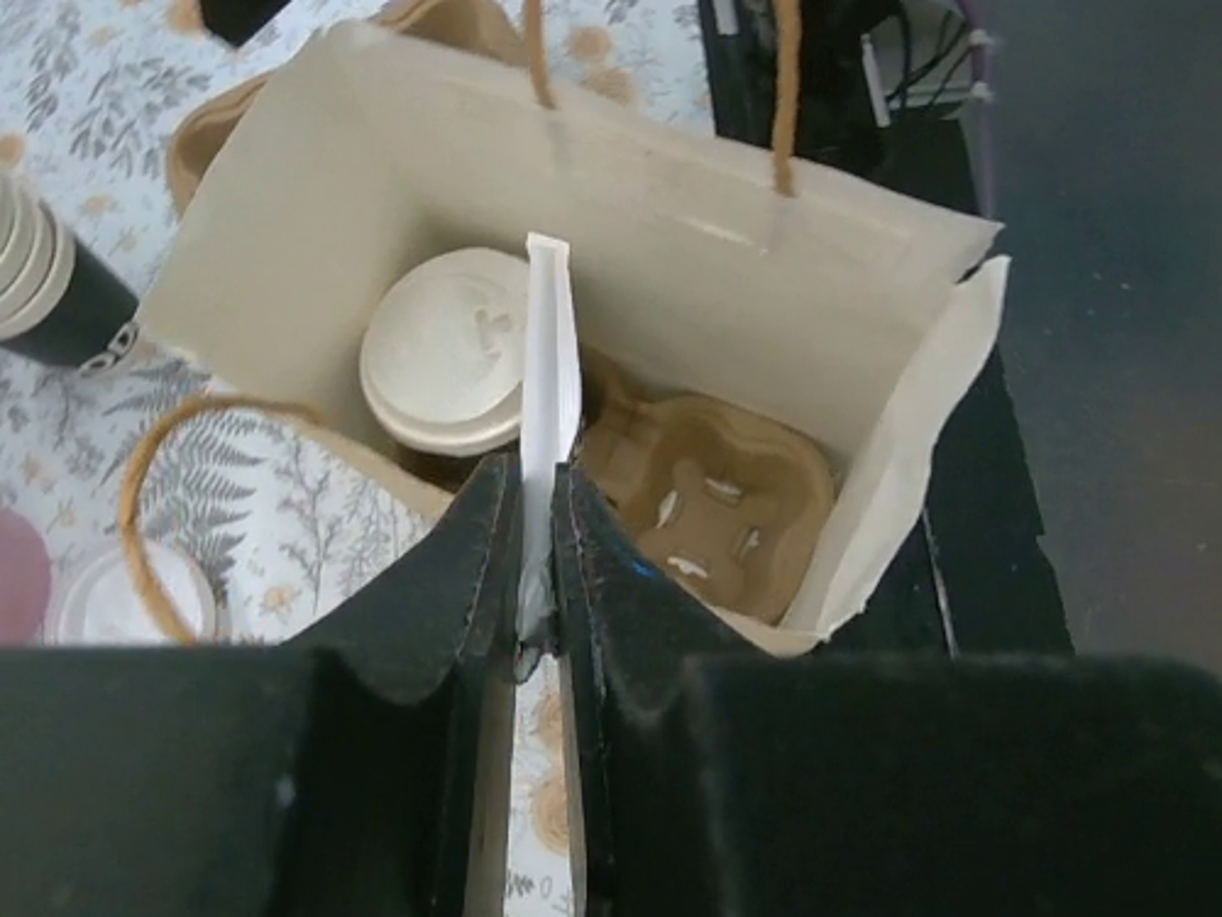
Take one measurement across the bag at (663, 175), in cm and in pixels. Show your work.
Physical span ≈ 20.9 cm
Opposite edges: (350, 22), (994, 337)
Span in pixels = √((994 − 350)² + (337 − 22)²) = 717 px
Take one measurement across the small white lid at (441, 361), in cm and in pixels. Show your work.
Physical span ≈ 8.4 cm
Opposite edges: (436, 454), (448, 254)
Span in pixels = √((448 − 436)² + (454 − 254)²) = 200 px
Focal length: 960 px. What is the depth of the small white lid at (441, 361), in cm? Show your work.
Distance from the camera = focal length × physical span ÷ span in pixels = 960 × 8.4 ÷ 200 = 40.3 cm
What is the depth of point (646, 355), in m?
0.46
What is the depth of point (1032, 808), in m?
0.03
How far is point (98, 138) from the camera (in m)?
0.64
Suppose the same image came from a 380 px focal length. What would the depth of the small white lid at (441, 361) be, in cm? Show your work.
Distance from the camera = focal length × physical span ÷ span in pixels = 380 × 8.4 ÷ 200 = 16.0 cm
